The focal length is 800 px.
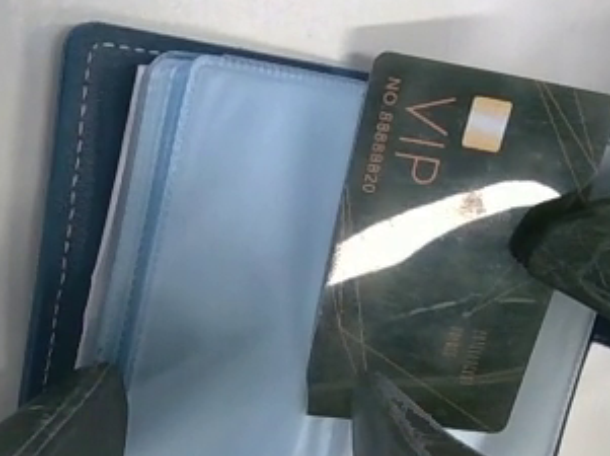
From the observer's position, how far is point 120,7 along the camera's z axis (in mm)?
137

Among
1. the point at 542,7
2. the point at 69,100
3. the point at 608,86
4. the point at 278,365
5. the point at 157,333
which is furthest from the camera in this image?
the point at 608,86

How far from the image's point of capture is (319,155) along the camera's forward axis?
16.9cm

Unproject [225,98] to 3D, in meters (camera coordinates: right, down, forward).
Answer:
(-0.015, -0.024, 0.150)

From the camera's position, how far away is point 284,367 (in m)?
0.181

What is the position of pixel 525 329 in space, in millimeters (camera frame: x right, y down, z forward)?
(53, 25, 194)

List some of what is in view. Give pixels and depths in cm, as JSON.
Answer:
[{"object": "black VIP credit card", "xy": [465, 256], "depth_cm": 18.4}]

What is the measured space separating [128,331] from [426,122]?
7.6 centimetres

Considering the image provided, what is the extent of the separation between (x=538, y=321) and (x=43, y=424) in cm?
12.8

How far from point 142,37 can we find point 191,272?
0.046m

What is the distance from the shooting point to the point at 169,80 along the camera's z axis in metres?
0.141

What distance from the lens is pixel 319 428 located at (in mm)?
193

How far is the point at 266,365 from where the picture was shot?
177mm

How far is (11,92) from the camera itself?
0.127 metres

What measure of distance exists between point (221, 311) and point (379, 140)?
0.161 feet

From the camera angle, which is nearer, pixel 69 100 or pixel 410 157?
pixel 69 100

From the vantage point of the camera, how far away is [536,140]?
17.6cm

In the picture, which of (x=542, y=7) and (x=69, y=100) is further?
(x=542, y=7)
